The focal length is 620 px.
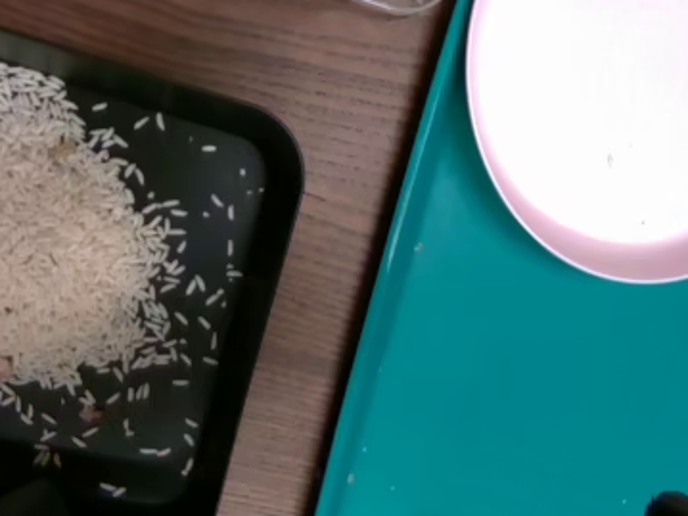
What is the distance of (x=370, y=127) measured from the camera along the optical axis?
0.884 ft

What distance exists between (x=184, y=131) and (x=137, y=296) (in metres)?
0.070

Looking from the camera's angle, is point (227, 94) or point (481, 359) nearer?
point (227, 94)

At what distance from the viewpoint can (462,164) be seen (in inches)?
10.87

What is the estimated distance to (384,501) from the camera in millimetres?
293

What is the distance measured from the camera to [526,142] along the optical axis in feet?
0.905

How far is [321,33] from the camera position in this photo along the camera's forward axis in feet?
0.853

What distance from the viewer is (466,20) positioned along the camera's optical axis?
10.25 inches

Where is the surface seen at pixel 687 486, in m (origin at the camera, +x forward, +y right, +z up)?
(0.327, 0.187, -0.124)

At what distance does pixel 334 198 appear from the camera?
0.889 feet

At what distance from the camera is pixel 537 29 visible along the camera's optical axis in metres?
0.271

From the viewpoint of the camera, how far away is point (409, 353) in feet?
0.934

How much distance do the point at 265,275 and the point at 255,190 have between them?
0.037m

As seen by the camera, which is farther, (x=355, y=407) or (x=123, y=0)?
(x=355, y=407)

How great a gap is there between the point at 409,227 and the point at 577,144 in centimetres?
8.7

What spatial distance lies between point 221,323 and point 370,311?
0.064 m

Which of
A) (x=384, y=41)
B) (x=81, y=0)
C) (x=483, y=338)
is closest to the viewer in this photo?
(x=81, y=0)

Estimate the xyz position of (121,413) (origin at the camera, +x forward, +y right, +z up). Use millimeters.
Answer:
(263, -95, -66)

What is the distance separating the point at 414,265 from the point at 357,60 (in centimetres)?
9.1

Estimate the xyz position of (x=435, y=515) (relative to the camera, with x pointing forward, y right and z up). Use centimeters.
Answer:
(30.0, 4.5, -12.7)

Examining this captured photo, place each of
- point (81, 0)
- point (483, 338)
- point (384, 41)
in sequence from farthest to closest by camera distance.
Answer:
point (483, 338) > point (384, 41) > point (81, 0)

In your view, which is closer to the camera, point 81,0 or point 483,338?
point 81,0

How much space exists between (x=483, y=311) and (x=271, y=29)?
15.3 cm
